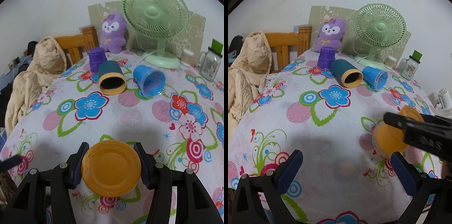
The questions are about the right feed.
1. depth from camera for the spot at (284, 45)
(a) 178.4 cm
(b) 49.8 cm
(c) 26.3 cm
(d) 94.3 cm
(b) 49.8 cm
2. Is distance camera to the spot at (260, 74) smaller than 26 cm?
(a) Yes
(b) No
(b) No
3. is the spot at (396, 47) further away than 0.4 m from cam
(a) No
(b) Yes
(b) Yes
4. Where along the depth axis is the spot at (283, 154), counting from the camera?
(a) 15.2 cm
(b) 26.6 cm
(a) 15.2 cm
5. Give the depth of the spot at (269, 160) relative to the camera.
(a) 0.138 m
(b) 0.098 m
(a) 0.138 m
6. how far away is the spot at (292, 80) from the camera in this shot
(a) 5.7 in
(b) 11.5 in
(b) 11.5 in
